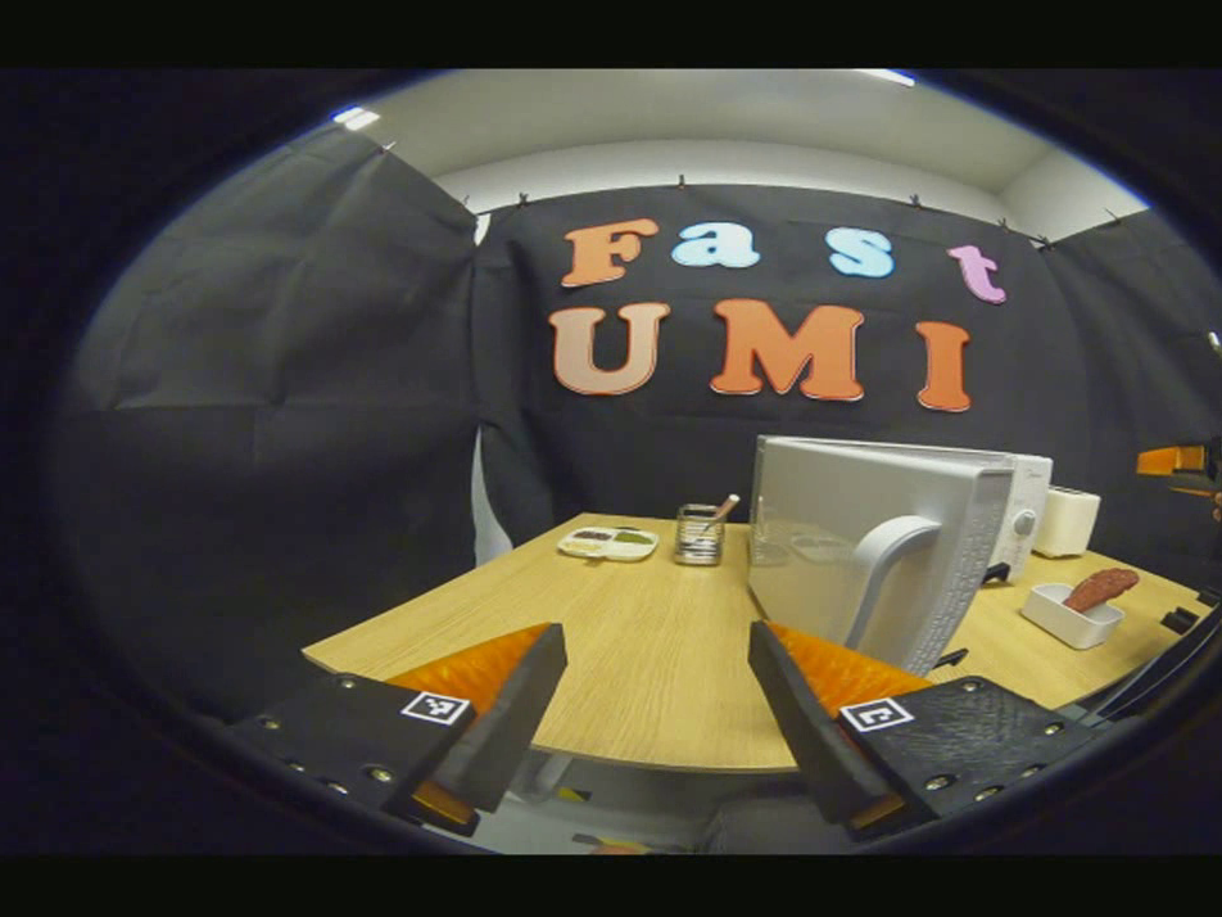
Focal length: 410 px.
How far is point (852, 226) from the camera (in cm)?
91.5
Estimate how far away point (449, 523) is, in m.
1.075
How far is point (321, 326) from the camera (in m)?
0.616
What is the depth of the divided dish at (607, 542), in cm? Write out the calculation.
Actual span ≈ 18.3 cm
Opposite edges: (557, 544), (657, 544)
Span in the image = 657 − 557 = 100 px
Depth = focal length × actual span ÷ span in the image = 410 × 18.3 ÷ 100 = 75.0 cm
